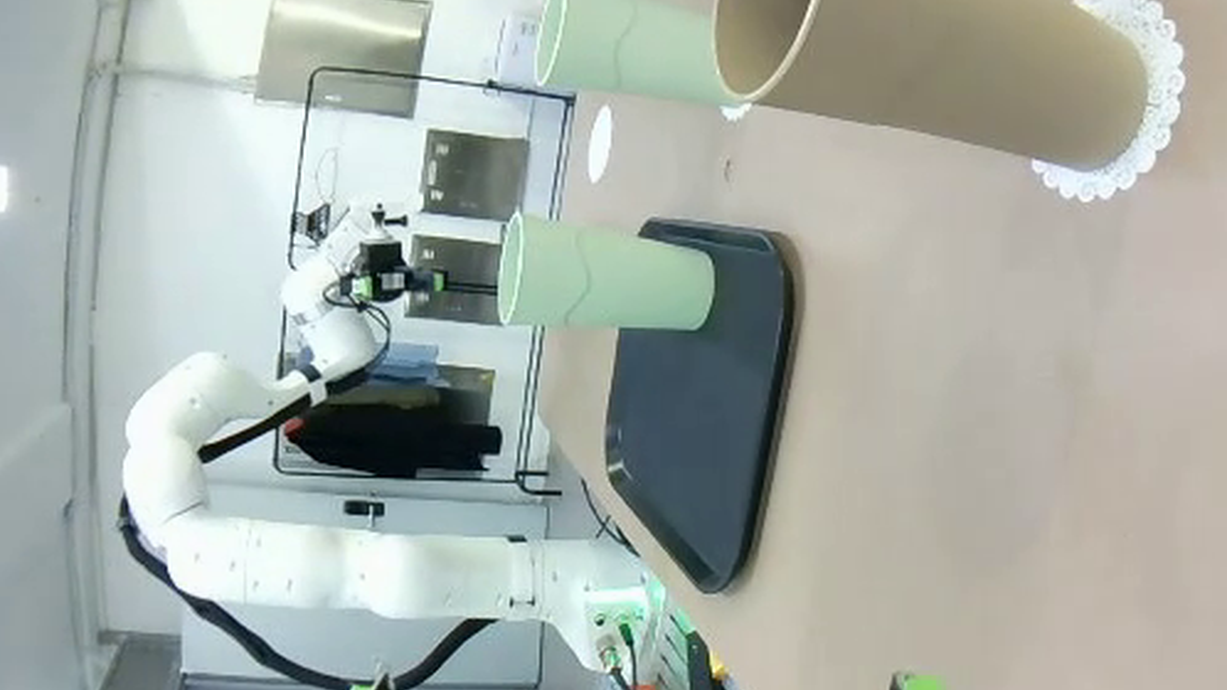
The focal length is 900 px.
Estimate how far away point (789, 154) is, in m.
0.58
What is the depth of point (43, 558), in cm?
357.0
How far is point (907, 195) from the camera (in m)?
0.46
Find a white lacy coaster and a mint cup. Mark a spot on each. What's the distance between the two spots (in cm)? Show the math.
White lacy coaster: at (1117, 3), depth ≈ 30.2 cm
Mint cup: at (567, 274), depth ≈ 64.3 cm
Gap across the image ≈ 25.3 cm
Depth gap = 64.3 - 30.2 = 34.1 cm
Straight-line distance = √(gap across the image² + depth gap²) = √(25.3² + 34.1²) = 42.5 cm
